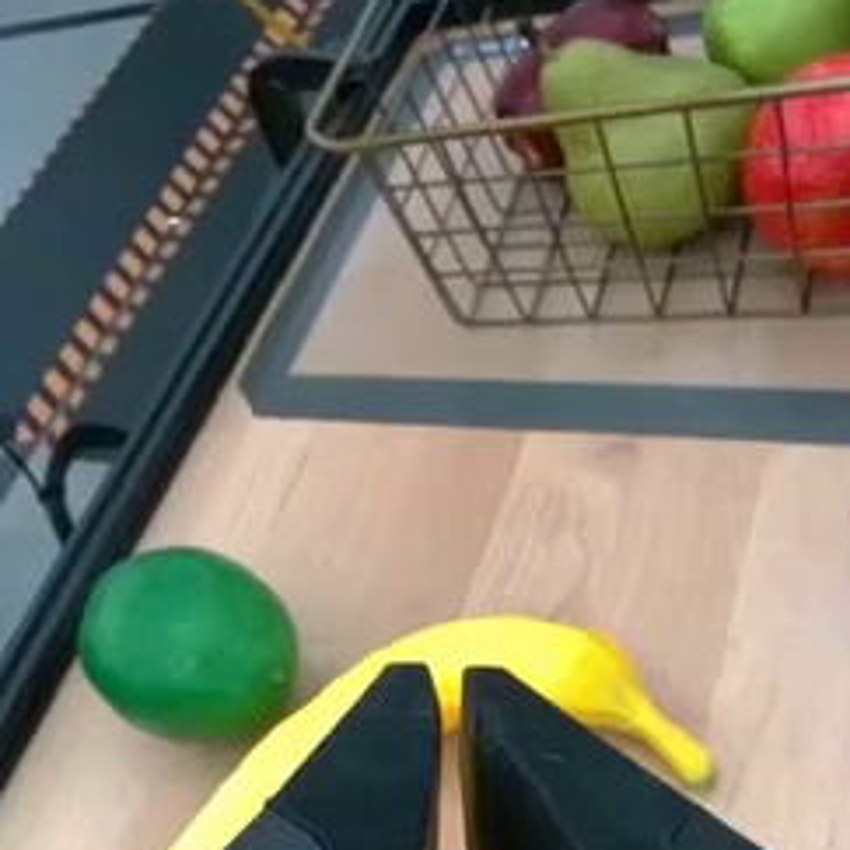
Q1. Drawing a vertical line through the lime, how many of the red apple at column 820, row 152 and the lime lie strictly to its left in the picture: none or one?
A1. None

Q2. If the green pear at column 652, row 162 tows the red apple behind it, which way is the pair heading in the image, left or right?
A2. Left

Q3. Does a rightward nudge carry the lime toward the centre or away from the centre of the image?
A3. Toward the centre

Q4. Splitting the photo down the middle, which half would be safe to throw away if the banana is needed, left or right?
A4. Left

